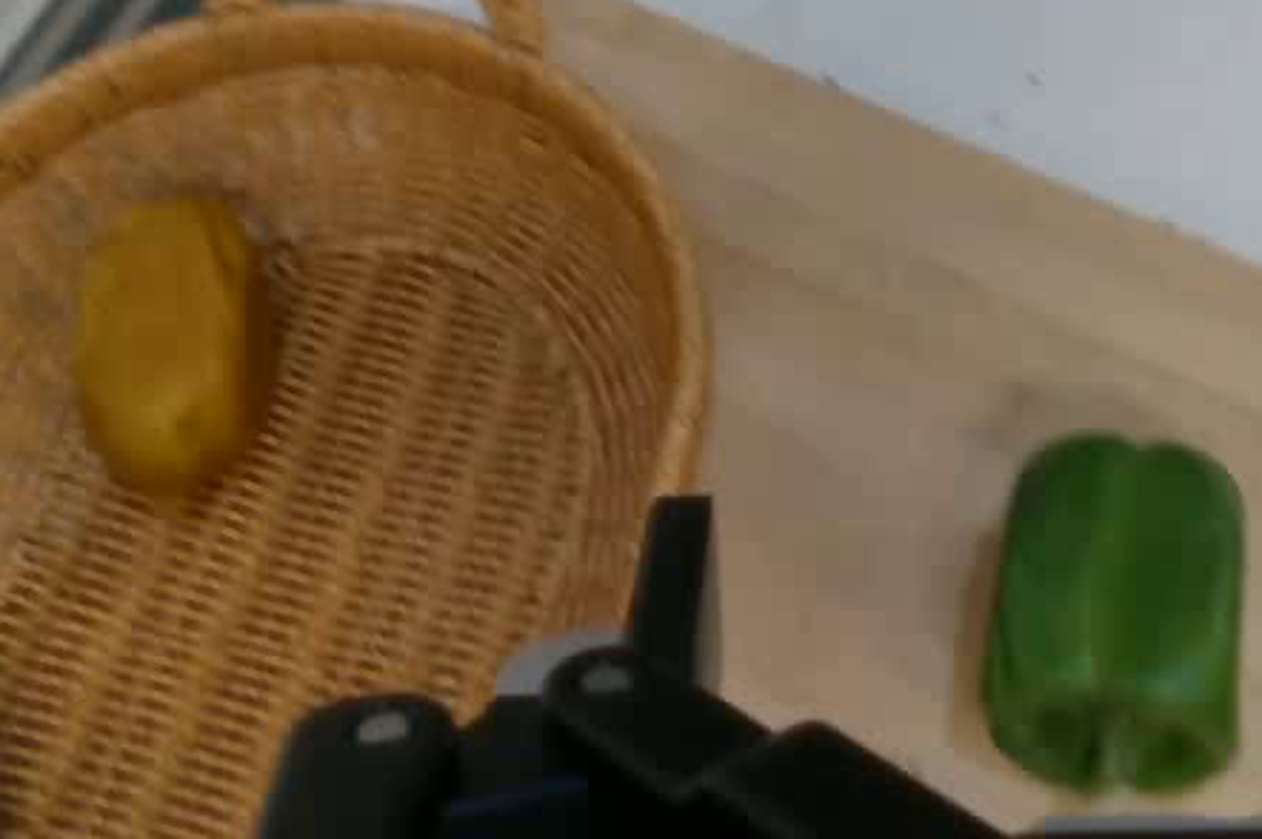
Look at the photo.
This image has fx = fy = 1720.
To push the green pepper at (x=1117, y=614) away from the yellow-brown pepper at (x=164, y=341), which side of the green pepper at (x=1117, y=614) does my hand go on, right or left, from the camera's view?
left
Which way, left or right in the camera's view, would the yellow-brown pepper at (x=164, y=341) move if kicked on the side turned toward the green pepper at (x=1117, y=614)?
left
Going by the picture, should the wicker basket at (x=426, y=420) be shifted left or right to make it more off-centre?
left
